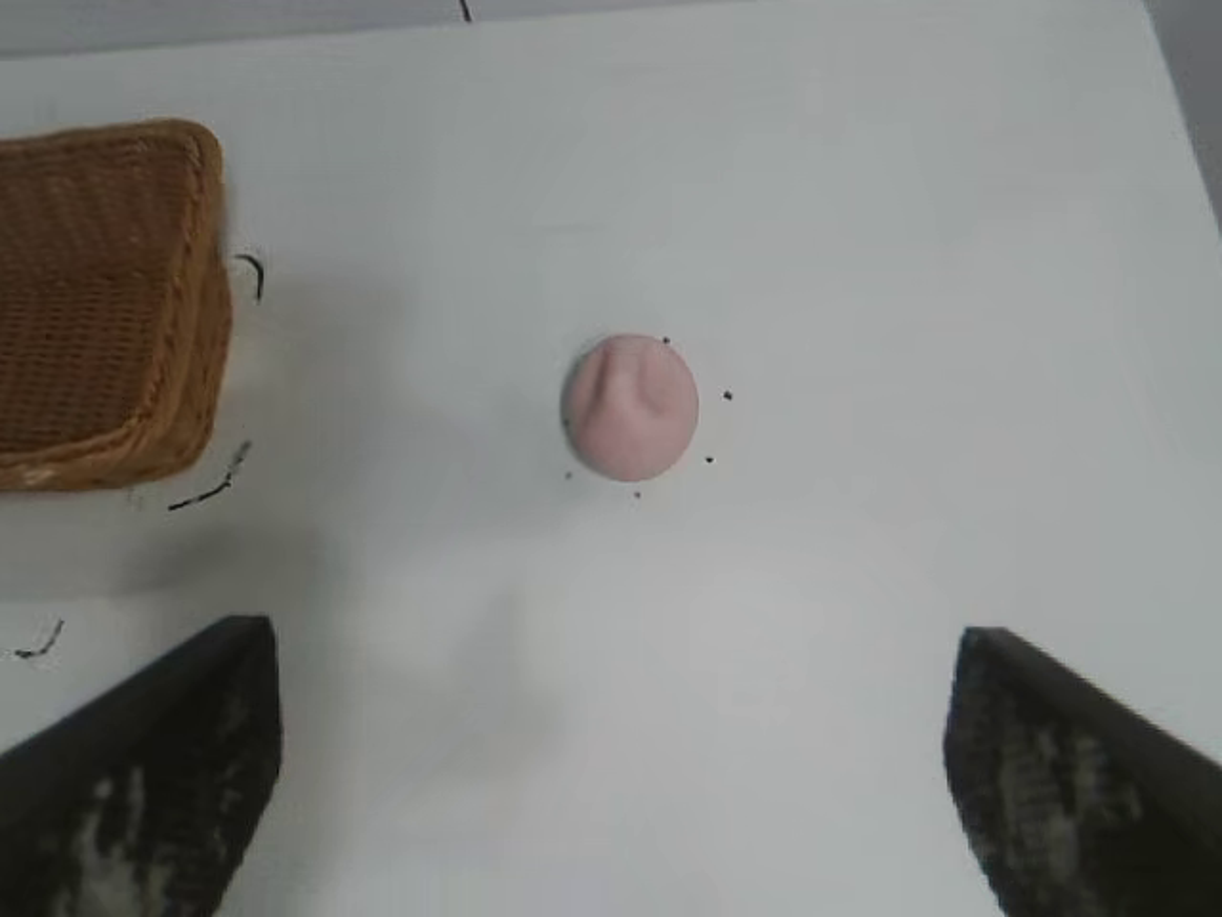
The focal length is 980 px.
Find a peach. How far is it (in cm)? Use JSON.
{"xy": [631, 405], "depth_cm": 42.0}
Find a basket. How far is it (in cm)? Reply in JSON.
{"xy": [96, 308], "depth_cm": 51.1}
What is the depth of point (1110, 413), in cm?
44.0
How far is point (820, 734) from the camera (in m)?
0.39
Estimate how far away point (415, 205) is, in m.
0.54
